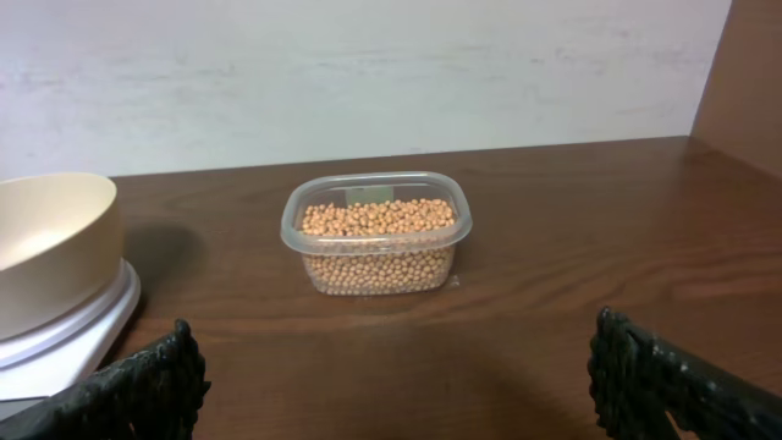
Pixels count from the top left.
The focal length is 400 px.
Moving straight along its axis, the tool tip reaches the level of the white scale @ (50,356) after 14.1 centimetres.
Measured from the camera, the bowl @ (61,221) is 35.9 centimetres away.
Horizontally, the white scale is offset from the gripper to the left.
Horizontally, the bowl @ (61,221) is offset from the gripper to the left.
